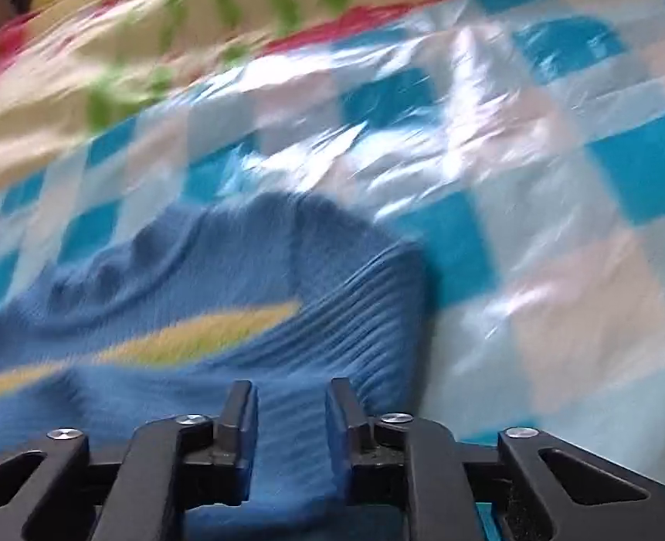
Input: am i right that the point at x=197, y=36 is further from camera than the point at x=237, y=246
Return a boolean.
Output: true
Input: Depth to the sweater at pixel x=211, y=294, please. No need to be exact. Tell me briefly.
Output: 11 in, roughly.
